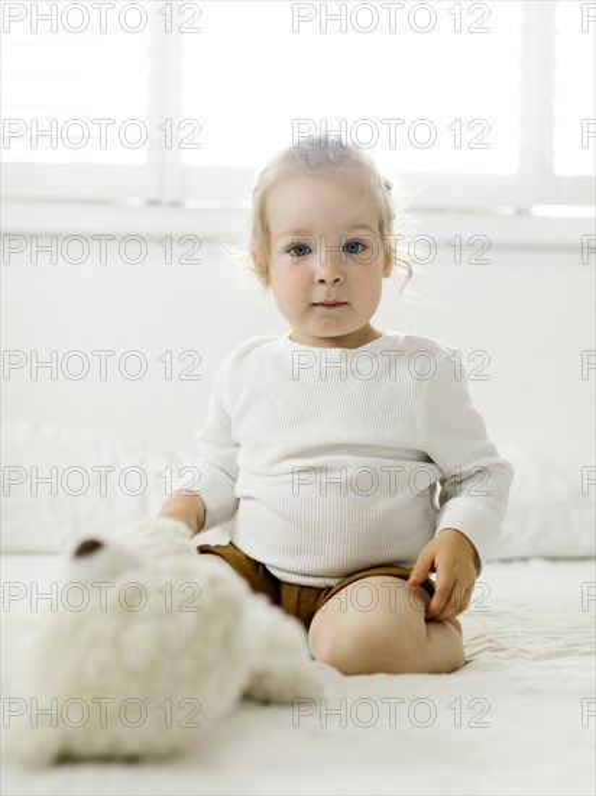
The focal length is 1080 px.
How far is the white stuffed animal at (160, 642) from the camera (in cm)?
63.2
